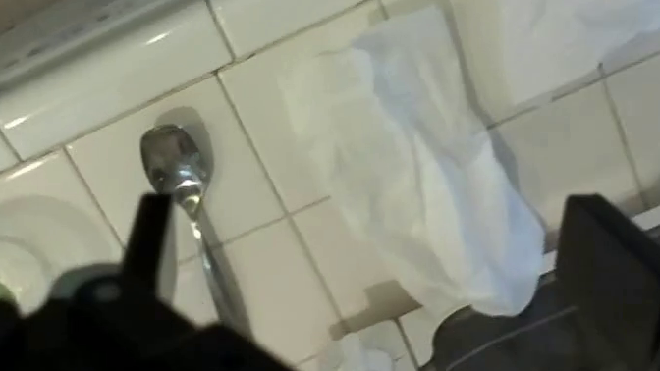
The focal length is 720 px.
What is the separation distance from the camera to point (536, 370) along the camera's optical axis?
450mm

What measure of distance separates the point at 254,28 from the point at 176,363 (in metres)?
0.367

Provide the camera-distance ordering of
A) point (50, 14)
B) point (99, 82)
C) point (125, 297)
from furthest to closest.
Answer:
1. point (50, 14)
2. point (99, 82)
3. point (125, 297)

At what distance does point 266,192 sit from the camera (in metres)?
0.481

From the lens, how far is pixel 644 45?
1.570 feet

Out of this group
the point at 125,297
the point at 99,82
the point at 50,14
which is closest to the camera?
the point at 125,297

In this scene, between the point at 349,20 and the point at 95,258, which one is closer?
the point at 349,20

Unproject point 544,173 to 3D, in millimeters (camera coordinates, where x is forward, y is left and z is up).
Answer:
(503, -141, 9)

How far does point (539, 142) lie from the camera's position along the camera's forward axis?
0.494 m

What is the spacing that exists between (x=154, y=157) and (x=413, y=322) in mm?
208

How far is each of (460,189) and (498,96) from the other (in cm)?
6.6

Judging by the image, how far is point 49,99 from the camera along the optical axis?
436 mm

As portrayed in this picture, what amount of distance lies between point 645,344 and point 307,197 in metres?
0.354

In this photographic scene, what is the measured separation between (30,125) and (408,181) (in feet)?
0.790

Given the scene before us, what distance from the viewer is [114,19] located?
503 millimetres

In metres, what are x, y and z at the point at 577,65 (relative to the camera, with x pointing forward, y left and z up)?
(0.456, -0.148, 0.074)

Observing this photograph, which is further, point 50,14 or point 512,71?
point 50,14

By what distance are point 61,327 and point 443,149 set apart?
366 mm

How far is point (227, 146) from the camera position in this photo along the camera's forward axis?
0.464 m

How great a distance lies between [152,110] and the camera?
0.447 m

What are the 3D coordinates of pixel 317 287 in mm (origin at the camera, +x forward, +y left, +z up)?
(515, 10, -71)

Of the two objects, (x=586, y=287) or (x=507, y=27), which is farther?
(x=507, y=27)

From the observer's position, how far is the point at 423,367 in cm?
46.6
